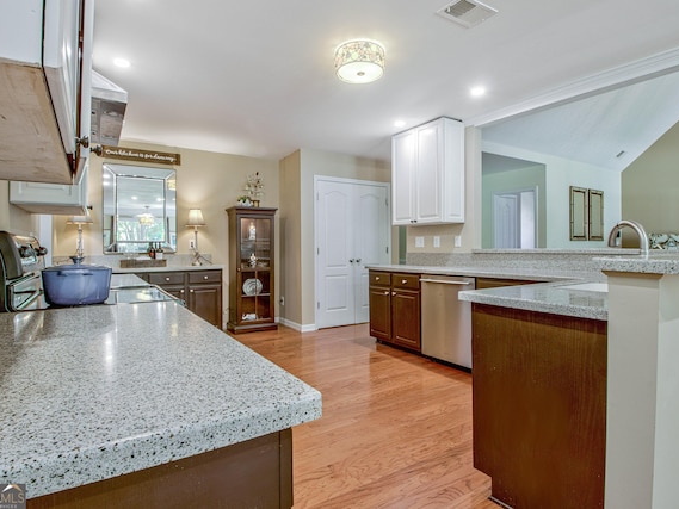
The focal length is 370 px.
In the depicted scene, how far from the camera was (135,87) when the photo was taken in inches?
115

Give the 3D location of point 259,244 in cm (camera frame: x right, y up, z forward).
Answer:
(-106, 13, 490)

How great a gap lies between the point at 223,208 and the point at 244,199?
0.40 meters

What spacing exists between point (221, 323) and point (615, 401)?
157 inches

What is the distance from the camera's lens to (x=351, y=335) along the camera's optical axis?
459 centimetres

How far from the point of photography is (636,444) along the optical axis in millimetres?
1173

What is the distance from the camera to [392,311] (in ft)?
12.7

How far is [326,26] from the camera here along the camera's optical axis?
7.14 feet

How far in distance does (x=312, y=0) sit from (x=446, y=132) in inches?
82.9

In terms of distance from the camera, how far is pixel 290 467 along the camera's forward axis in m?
0.55

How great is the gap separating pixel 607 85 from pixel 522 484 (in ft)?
9.23

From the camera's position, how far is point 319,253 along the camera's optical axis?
4.92 m

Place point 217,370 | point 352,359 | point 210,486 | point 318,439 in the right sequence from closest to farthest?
point 210,486
point 217,370
point 318,439
point 352,359

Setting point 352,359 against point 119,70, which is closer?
point 119,70

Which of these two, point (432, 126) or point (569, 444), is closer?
point (569, 444)

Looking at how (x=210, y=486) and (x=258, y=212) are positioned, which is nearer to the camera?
(x=210, y=486)

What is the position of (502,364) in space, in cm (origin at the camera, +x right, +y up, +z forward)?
(68, -45, 156)

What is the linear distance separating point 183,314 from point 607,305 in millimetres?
1417

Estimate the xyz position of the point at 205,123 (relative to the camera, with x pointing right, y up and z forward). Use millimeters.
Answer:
(-1374, 1347, 3803)

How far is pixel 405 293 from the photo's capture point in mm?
3718

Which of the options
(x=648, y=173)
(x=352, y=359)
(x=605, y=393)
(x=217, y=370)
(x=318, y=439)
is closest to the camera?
(x=217, y=370)

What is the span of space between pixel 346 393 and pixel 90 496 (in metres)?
2.45

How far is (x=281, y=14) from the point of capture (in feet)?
6.76
